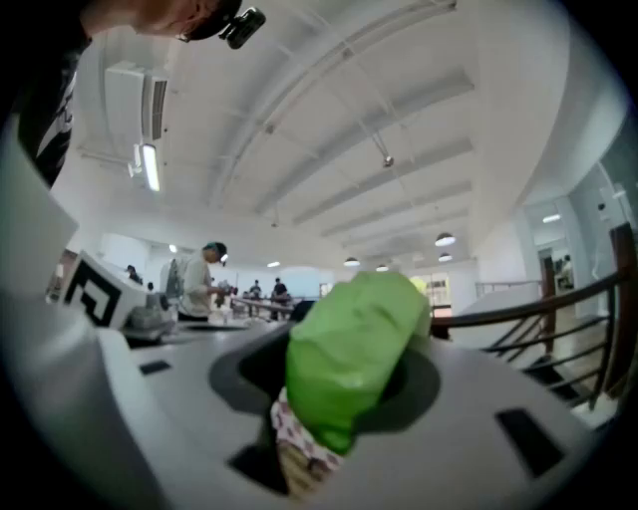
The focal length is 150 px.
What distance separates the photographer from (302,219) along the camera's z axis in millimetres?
5051

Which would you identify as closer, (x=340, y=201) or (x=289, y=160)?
(x=289, y=160)

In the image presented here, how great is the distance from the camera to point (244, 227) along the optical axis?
4.304 meters

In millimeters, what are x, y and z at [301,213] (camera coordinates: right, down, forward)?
(-682, -1230, 4862)

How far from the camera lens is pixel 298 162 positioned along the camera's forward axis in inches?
110.41

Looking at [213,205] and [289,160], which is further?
[213,205]

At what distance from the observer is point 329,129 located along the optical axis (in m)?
2.137

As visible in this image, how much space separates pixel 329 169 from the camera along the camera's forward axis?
3.086m

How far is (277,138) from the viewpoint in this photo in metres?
2.189

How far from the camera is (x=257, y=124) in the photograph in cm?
164.8

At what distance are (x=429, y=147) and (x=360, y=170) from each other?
1563 millimetres

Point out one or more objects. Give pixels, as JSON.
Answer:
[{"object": "vegetable", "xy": [351, 352]}]

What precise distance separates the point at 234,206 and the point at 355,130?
373.2cm

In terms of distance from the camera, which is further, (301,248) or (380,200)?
(301,248)

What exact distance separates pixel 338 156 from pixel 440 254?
582.6 centimetres

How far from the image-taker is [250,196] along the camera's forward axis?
3.665 metres

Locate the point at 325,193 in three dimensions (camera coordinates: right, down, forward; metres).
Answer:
(0.091, -1.568, 3.974)

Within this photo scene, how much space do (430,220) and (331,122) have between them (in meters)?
4.603
